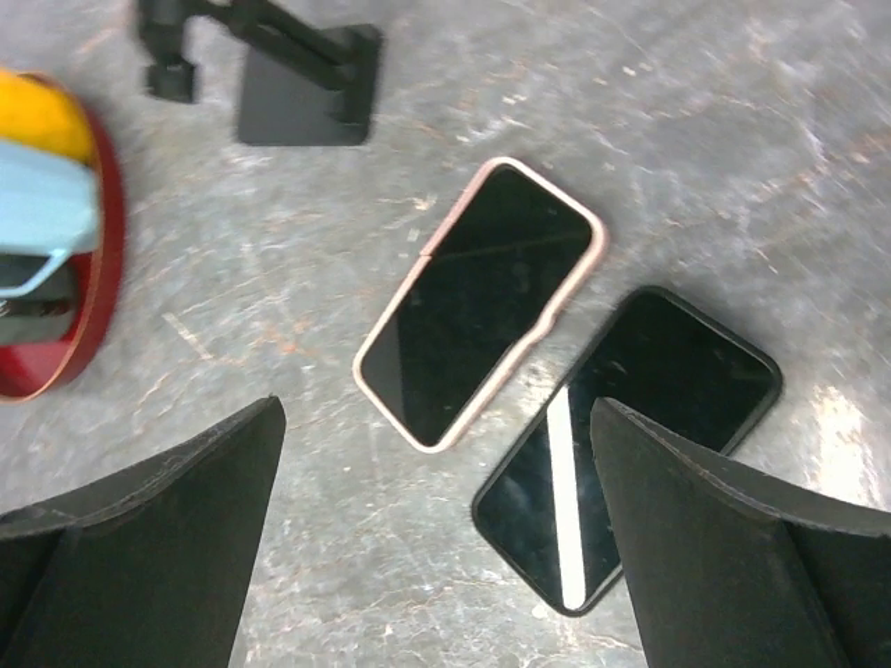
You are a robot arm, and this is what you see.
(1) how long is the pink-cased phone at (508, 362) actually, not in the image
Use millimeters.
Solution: 151
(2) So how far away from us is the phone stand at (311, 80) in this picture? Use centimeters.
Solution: 29.5
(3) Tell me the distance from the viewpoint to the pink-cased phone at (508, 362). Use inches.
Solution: 10.7
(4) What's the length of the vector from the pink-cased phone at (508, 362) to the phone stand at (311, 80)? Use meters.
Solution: 0.186
